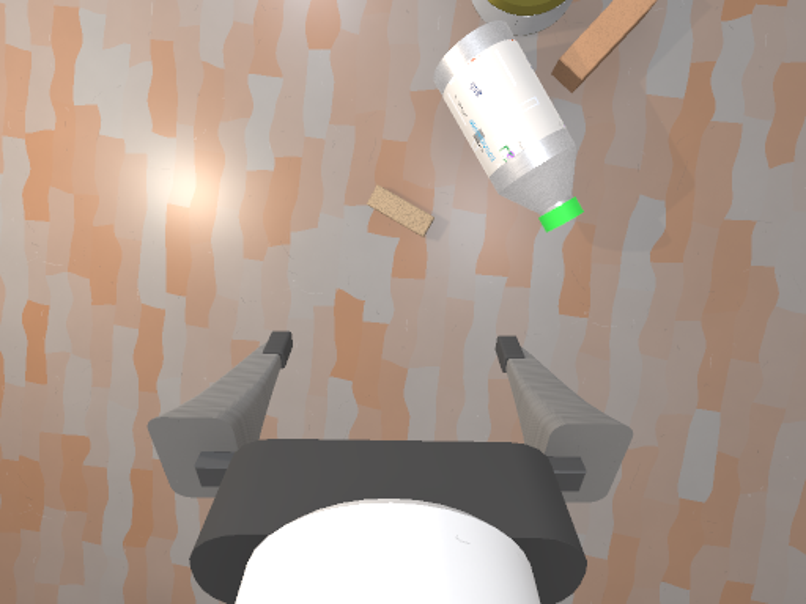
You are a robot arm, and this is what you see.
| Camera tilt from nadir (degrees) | 7 |
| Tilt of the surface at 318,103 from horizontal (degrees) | 0 |
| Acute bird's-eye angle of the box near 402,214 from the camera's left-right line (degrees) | 30 |
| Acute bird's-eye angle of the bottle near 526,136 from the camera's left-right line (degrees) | 60 |
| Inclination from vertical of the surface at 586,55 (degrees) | 90 |
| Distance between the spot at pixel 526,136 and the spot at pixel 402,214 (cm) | 11.4 |
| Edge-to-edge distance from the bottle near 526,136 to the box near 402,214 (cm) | 5.3 |
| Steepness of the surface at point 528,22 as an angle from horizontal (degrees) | 90 |
